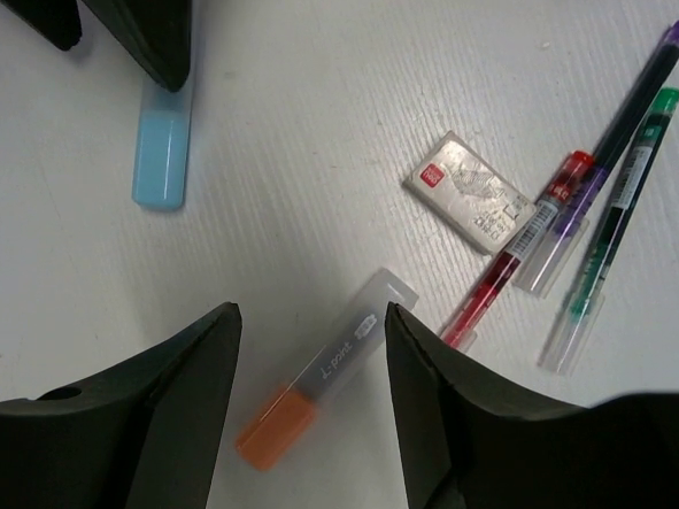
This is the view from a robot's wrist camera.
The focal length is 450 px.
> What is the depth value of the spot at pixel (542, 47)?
Approximately 8.6 inches.
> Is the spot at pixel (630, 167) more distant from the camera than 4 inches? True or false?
True.
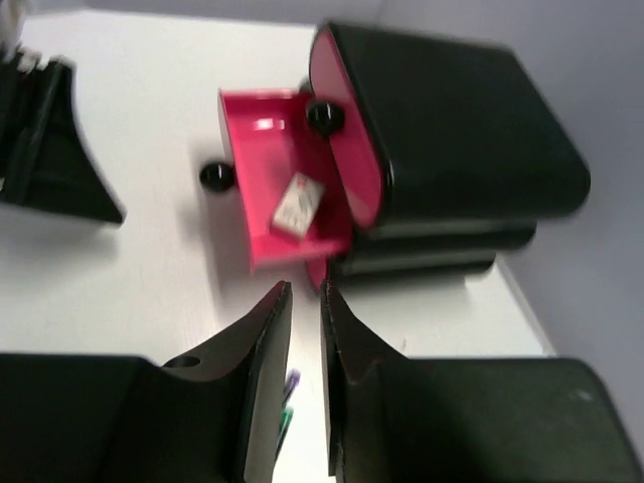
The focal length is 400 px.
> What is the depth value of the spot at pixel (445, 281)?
Approximately 17.9 inches.
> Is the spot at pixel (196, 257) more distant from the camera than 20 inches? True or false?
False.
